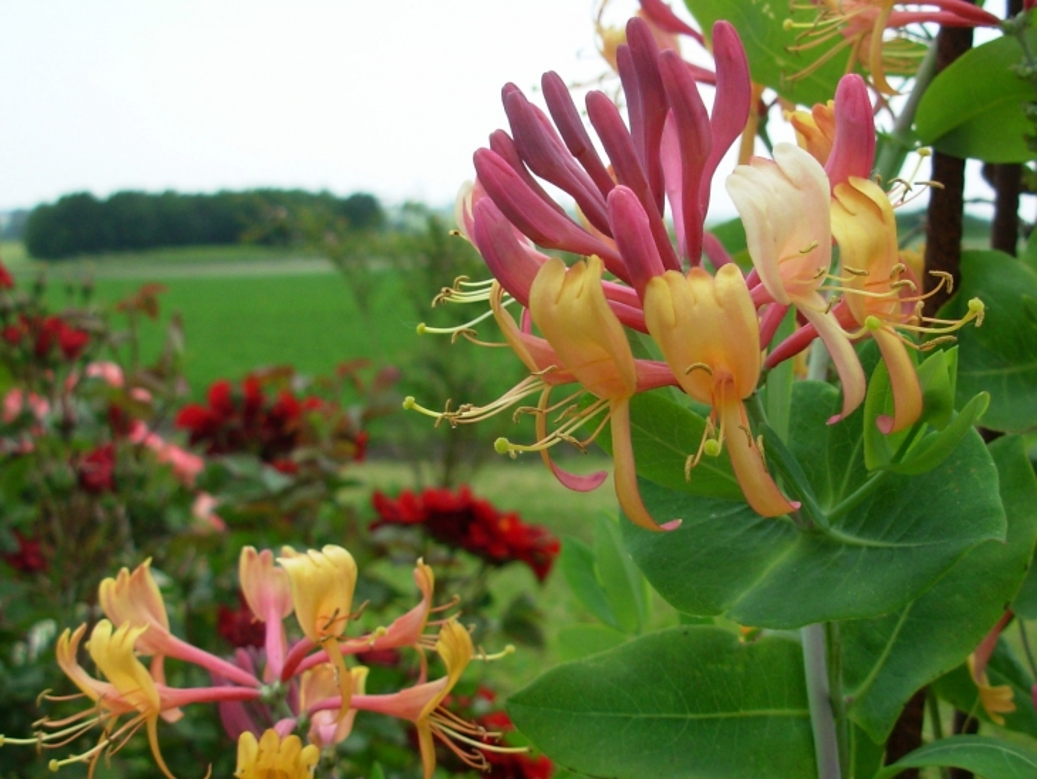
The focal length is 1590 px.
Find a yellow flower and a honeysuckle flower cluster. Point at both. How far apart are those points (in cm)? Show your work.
Yellow flower: pixel (595, 361), depth: about 22.9 cm
Honeysuckle flower cluster: pixel (678, 270), depth: about 23.3 cm
Offset across the image: about 1.8 cm
Depth offset = 23.3 - 22.9 = 0.4 cm
Distance = sqrt(offset across the image^2 + depth offset^2) = sqrt(1.8^2 + 0.4^2) = 1.8 cm
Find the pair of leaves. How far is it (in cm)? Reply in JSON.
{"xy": [814, 559], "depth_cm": 24.8}
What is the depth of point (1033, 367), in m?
0.283
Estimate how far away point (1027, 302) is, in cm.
27.9
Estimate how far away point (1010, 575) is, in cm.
25.4
